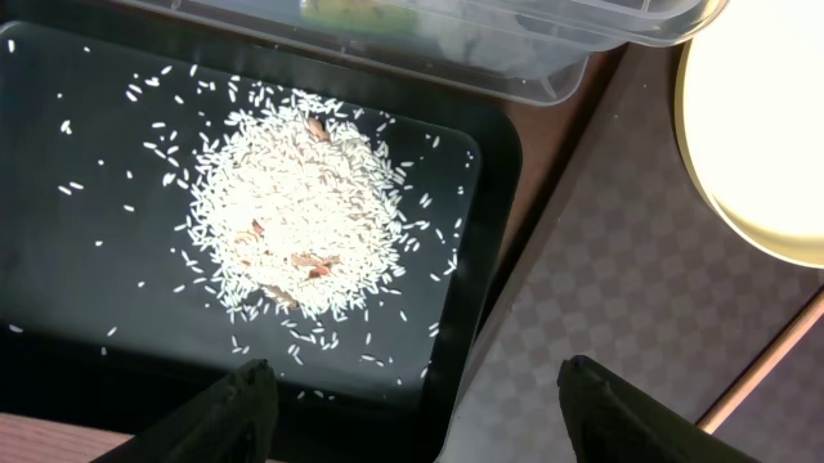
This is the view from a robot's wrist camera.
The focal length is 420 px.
What is the Euclidean distance from the gripper fingertips to the shallow black rectangular tray at x=112, y=391?
a) 20.9 centimetres
b) 39.6 centimetres
Answer:
a) 20.9 centimetres
